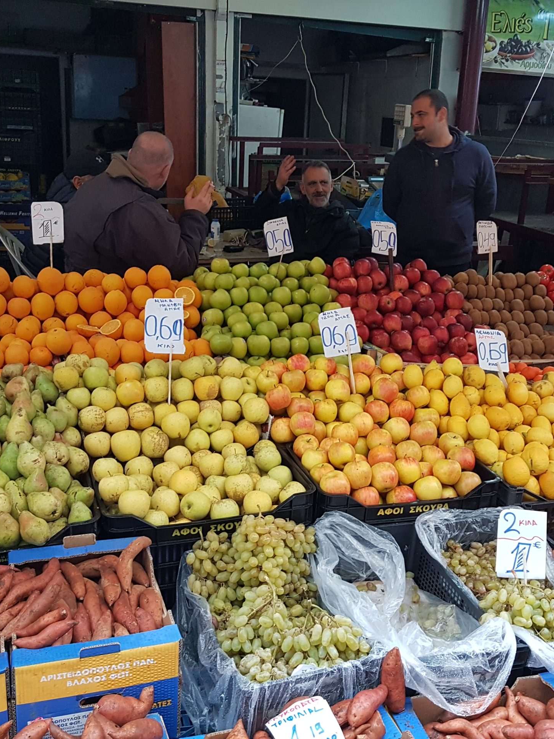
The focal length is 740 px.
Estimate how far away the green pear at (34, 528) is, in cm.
189.0
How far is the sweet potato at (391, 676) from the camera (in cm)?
144.0
